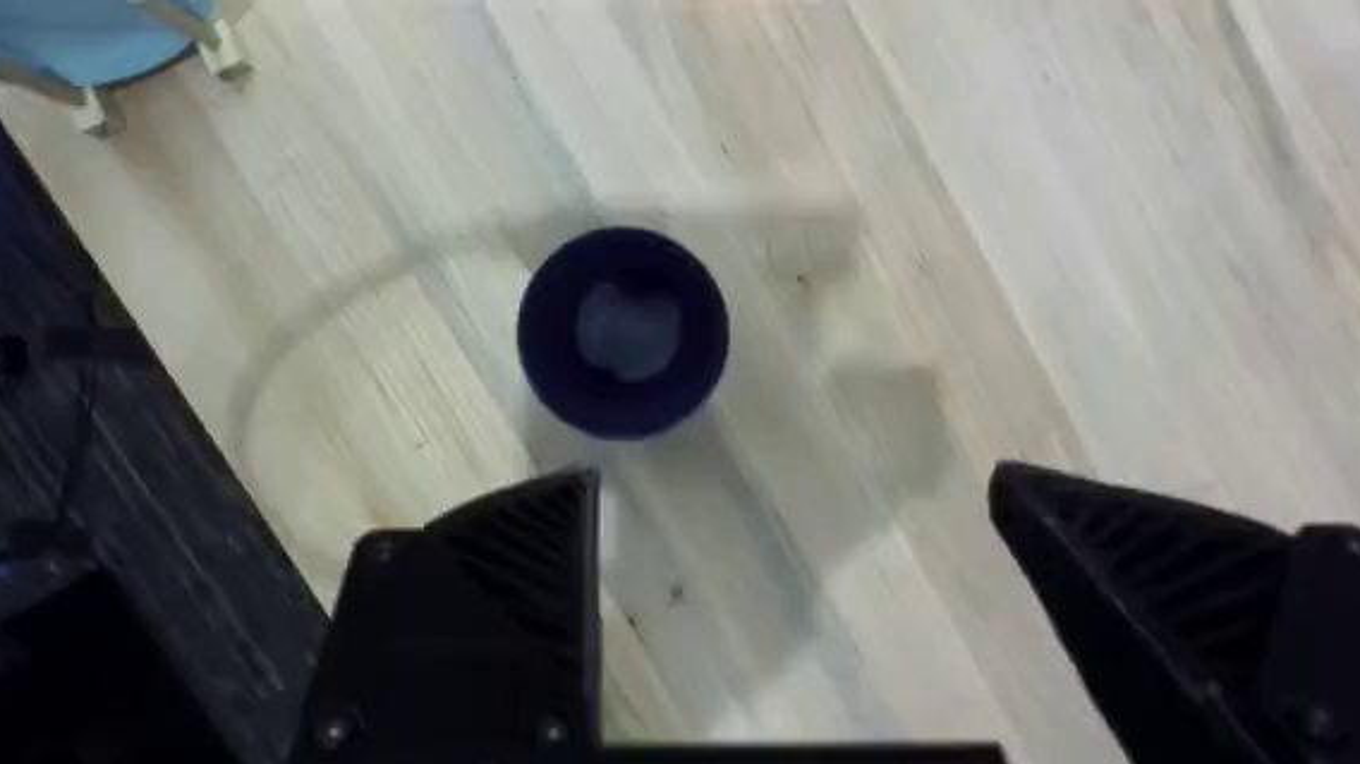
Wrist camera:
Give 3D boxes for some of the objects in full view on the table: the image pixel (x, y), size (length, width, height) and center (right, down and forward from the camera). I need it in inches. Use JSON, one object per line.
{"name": "dark blue cup", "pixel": [623, 334], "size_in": [3.0, 3.0, 3.5], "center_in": [-0.9, -0.8, 14.5]}

